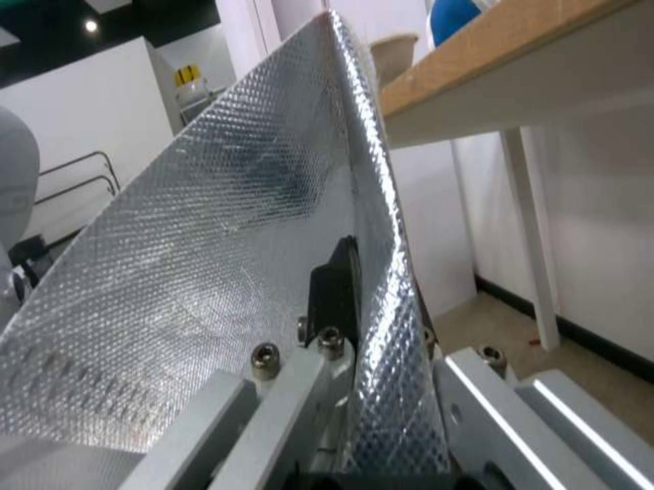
What is the distance between the camera and the surface at (60, 192)? In m, please. Tell me briefly.
Depth: 2.66 meters.
The surface at (425, 208) and the surface at (60, 192): distance? In m, please. Tell me briefly.
2.88 meters or so.
Could you estimate how far the surface at (203, 284) is from the camera? In m, please. Answer in a sentence.
It's 0.16 meters away.
What's the additional depth of the surface at (503, 205) compared with the surface at (251, 313)? In m, please. Answer in a sentence.
The surface at (503, 205) sits 1.06 meters further back.
